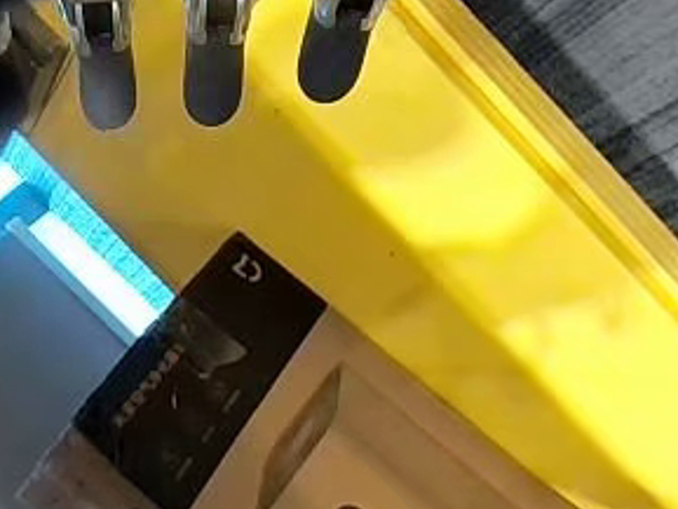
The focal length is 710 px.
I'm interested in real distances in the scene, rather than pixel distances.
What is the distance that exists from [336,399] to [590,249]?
0.263 metres

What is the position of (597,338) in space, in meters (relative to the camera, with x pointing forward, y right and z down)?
(0.604, 0.185, 0.061)

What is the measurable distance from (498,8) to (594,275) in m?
0.241

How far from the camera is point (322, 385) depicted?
692 mm

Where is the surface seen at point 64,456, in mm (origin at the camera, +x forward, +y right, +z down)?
(581, -231, 173)

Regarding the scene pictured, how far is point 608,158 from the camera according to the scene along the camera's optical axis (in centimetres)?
69.8

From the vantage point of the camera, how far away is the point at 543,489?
771 millimetres

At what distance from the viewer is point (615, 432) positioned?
664 millimetres

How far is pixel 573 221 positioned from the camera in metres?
0.542

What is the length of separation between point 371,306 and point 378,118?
0.667 ft

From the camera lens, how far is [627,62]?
0.642m

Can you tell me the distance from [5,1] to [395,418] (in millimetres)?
695

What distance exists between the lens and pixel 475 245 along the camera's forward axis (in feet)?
1.928

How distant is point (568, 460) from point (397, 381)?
0.155m

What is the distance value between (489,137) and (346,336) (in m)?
0.274

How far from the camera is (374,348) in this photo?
74.0 cm

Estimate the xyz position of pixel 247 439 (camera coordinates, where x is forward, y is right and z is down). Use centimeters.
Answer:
(62.8, -8.0, 16.0)

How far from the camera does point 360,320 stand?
2.296 feet
